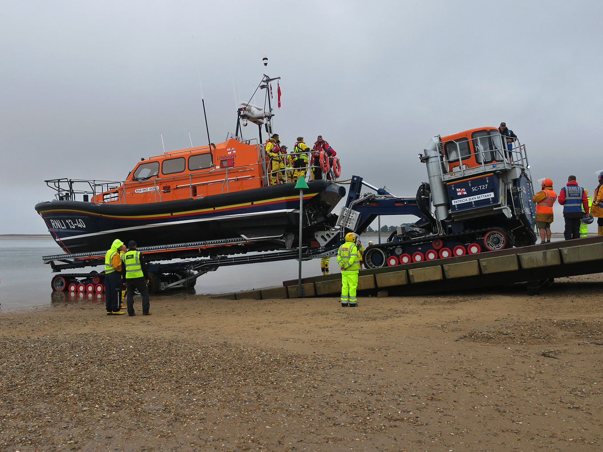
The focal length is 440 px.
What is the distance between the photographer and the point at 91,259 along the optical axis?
39.8ft

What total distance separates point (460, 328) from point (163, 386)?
3.60 meters

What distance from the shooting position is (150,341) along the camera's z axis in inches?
196

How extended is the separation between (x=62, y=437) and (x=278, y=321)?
394 centimetres

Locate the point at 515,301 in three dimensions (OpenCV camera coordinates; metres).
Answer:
(3.55, 1.26, 7.33)

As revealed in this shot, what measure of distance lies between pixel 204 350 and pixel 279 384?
4.33ft

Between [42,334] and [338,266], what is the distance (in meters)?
16.8

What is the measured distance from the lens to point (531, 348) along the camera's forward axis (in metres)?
4.43

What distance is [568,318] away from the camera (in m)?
5.65

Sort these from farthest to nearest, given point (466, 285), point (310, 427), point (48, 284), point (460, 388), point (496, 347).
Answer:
point (48, 284) > point (466, 285) > point (496, 347) > point (460, 388) > point (310, 427)

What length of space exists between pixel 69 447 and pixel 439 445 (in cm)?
218

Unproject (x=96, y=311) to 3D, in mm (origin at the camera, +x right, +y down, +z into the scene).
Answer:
(-4210, 1750, 8842)

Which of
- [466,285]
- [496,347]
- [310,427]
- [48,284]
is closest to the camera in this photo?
[310,427]

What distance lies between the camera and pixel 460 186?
28.7 ft

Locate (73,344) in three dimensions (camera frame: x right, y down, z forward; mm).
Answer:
(-2577, 1338, 4862)

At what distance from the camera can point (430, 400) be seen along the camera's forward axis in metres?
3.17

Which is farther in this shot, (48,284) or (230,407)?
(48,284)

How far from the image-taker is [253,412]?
3026 mm

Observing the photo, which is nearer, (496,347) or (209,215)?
(496,347)

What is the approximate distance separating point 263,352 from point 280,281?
1143cm

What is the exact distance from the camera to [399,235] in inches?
385

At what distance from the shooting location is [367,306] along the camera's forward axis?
766 centimetres

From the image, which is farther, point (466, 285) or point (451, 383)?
point (466, 285)
